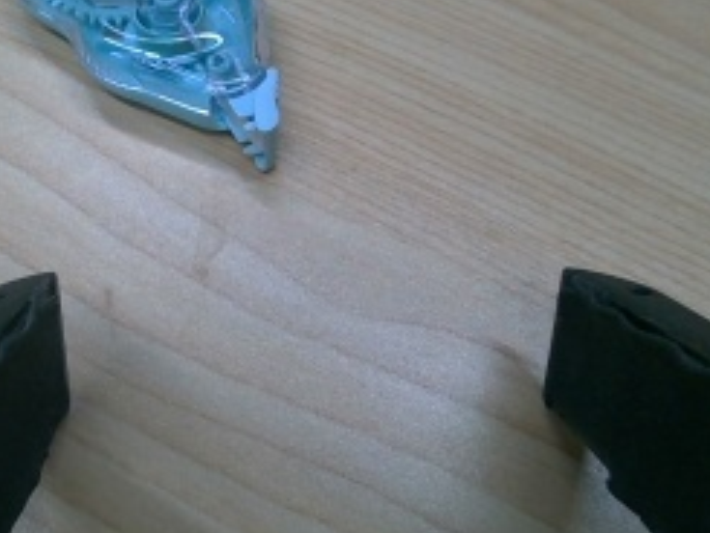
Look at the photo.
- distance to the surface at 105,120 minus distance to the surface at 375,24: -2 centimetres
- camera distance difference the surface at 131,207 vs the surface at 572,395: 2 centimetres
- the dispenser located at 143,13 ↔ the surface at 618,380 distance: 11 centimetres
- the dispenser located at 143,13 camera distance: 12 centimetres
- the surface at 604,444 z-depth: 8 centimetres
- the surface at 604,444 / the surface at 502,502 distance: 2 centimetres
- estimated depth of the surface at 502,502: 10 centimetres
